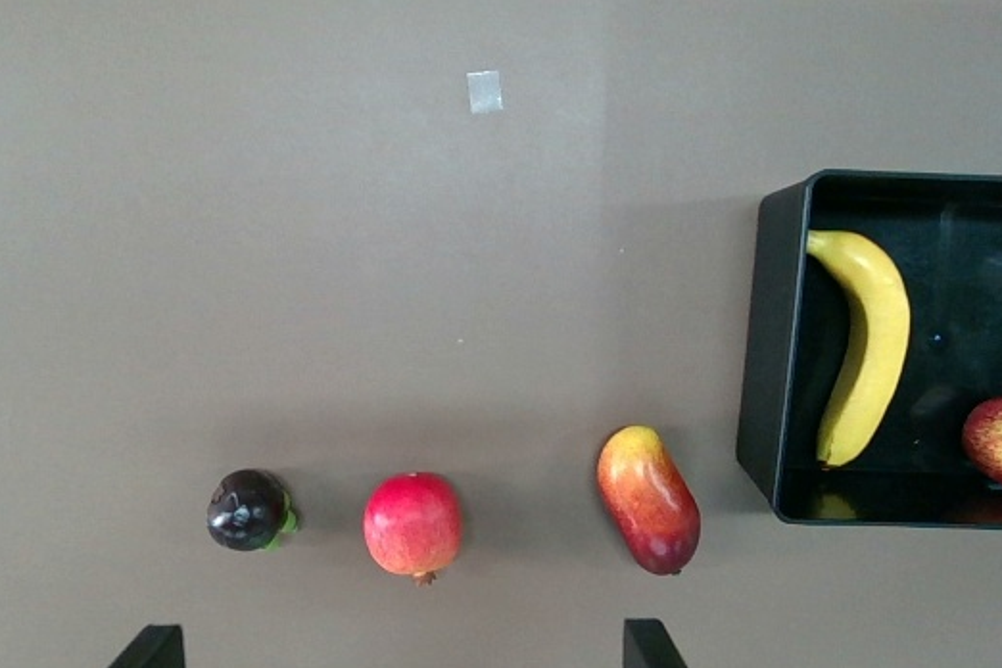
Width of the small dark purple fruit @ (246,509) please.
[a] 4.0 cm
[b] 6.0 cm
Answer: b
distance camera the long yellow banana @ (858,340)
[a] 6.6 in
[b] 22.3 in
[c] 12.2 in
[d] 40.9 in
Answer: b
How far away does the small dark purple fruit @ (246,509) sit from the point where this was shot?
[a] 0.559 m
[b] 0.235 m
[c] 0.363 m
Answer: a
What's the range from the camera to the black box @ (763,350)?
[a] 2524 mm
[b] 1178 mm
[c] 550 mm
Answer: c
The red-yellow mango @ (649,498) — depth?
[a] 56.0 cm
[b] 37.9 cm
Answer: a
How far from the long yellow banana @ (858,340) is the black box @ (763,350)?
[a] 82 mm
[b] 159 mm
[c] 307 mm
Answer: a
